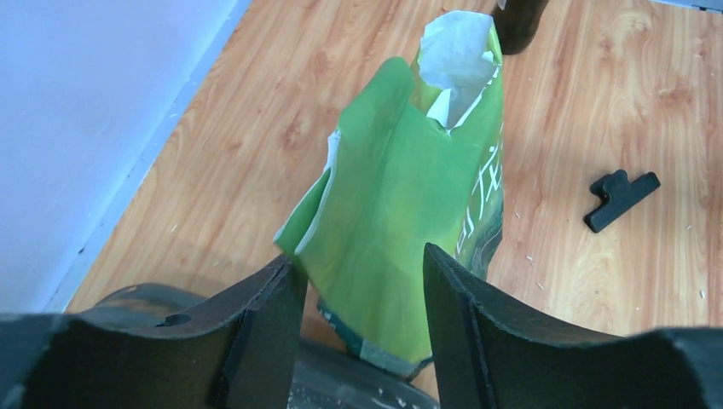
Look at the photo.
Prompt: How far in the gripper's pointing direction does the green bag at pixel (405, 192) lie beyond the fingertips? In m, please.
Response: About 0.03 meters.

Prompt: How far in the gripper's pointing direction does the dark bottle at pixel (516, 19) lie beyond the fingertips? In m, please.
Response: About 0.38 meters.

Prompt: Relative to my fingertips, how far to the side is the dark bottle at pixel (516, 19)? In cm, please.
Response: Right: 18 centimeters.

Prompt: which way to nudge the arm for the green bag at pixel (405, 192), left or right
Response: Right.

